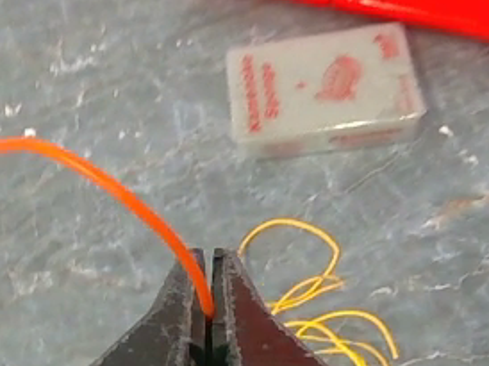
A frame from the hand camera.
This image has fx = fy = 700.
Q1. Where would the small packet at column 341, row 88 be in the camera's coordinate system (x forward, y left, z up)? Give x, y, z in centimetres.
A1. (41.3, -7.3, 5.8)

